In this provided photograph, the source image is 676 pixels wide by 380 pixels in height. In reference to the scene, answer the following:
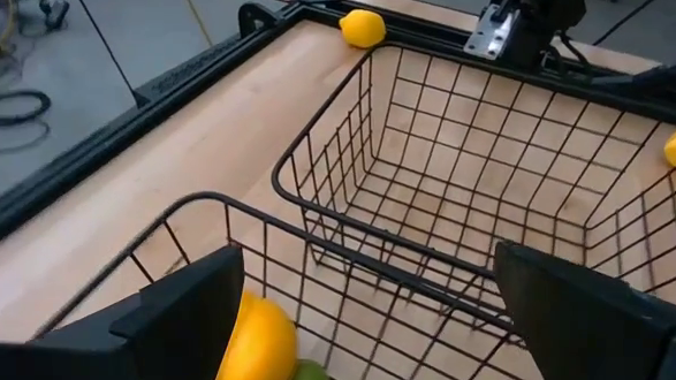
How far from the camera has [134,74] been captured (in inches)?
83.52

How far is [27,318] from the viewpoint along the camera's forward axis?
292 millimetres

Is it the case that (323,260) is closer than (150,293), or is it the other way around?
(150,293)

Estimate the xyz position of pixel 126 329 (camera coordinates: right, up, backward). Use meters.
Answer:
(-0.035, -0.023, -0.060)

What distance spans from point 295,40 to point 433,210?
38.4 centimetres

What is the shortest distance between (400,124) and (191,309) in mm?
432

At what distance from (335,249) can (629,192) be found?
1.289ft

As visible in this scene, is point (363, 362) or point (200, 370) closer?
point (200, 370)

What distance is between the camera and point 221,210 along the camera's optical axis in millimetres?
375

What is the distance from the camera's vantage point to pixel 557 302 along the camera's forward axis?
0.079 meters

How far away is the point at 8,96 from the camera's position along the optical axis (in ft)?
6.314

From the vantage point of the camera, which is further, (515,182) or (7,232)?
(515,182)

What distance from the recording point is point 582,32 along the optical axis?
260.4cm

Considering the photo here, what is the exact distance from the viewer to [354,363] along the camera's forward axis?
0.930 feet

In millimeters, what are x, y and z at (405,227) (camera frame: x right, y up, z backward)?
(67, -38, -372)

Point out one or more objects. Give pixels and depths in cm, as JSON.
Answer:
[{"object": "yellow pepper", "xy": [253, 351], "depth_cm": 21.7}]

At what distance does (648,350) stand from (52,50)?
298.0 cm

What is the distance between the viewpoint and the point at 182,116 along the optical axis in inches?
18.57
